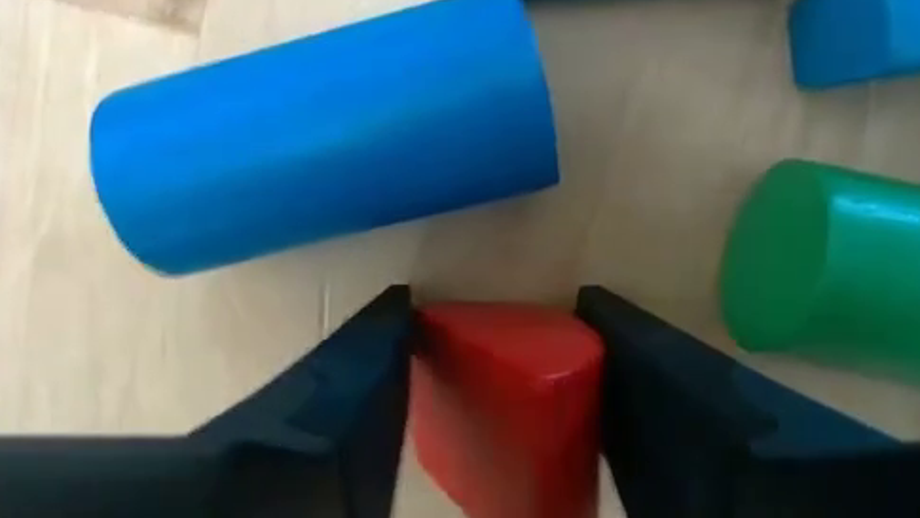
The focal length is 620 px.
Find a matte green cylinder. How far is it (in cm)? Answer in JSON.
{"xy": [881, 274], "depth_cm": 7.8}
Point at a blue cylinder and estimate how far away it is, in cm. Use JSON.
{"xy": [370, 126], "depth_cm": 7.8}
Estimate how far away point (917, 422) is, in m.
0.11
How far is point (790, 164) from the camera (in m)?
0.09
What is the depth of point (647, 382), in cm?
7.8
